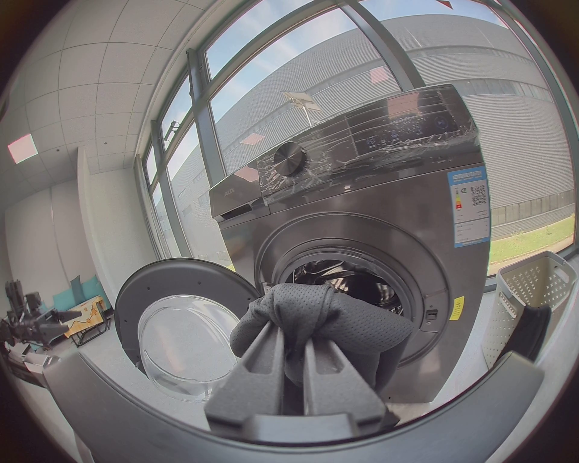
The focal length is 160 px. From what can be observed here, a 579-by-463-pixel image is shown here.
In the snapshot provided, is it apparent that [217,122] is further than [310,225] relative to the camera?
Yes

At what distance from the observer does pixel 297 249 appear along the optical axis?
1.058 ft

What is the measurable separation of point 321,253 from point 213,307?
0.950 ft

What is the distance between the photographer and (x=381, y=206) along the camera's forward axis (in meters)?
0.212

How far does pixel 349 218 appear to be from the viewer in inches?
9.61

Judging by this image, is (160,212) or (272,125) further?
(160,212)

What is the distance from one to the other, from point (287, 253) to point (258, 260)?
92 millimetres

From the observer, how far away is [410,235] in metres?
0.201

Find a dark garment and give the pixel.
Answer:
[528,331]

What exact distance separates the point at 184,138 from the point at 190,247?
1545 mm

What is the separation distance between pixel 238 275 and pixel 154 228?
11.063 ft

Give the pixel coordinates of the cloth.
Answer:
[325, 314]

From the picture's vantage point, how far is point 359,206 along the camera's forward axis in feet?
0.747

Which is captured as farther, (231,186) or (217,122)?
(217,122)

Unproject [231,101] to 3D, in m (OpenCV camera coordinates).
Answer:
(-0.508, -1.138, 1.079)

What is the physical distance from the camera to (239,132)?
3.643 ft

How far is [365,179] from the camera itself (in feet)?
0.687

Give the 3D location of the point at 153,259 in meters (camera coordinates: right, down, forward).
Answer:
(-2.795, 0.580, 2.577)

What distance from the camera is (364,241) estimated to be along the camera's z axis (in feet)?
0.808
